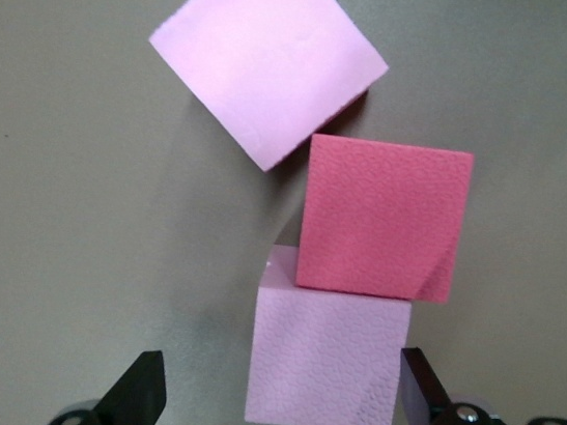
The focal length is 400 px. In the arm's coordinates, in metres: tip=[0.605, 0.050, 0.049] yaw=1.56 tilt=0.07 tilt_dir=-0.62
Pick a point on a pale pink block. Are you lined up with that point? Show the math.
Pale pink block: pixel (262, 44)
Going straight down, the gripper lands at: (283, 355)
Gap right in the picture ~ -0.004 m
Gap up in the picture ~ 0.119 m
Picture right, in the arm's axes = (cos(yaw), sin(yaw)) = (cos(1.56), sin(1.56)) = (0.011, 1.000)
Picture up, in the arm's axes = (-sin(yaw), cos(yaw)) = (-1.000, 0.011)
Move = gap right * picture right + gap up * picture up = -0.004 * (0.011, 1.000) + 0.119 * (-1.000, 0.011) = (-0.119, -0.003) m
New position = tip + move = (0.605, 0.050) + (-0.119, -0.003) = (0.486, 0.047) m
Length of the move = sqrt((-0.119)**2 + (-0.003)**2) = 0.119 m
Lined up (within 0.02 m)? 0.119 >= 0.02, so no
